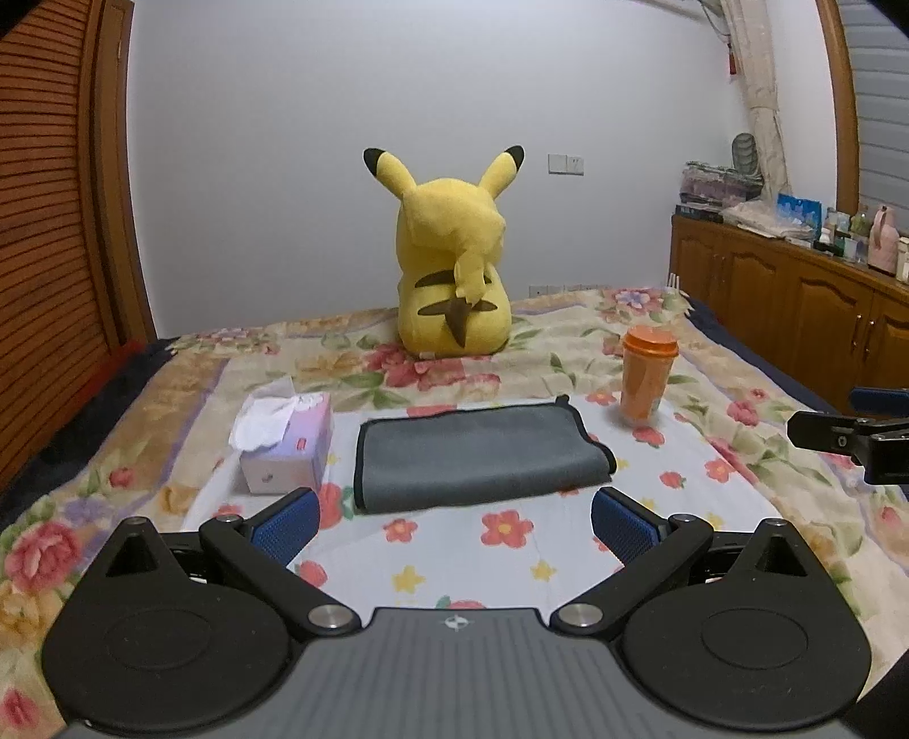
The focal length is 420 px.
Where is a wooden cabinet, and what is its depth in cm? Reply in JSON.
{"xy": [796, 307], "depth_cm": 114.0}
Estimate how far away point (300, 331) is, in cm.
102.0
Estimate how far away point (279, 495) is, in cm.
46.8
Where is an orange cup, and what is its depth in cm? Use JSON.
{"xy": [645, 376], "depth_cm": 54.7}
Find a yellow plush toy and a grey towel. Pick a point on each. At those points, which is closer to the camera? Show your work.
Yellow plush toy: at (455, 268), depth ~ 77.1 cm
Grey towel: at (478, 455), depth ~ 51.8 cm
Depths: 51.8 < 77.1
Closer: grey towel
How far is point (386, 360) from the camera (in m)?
0.88
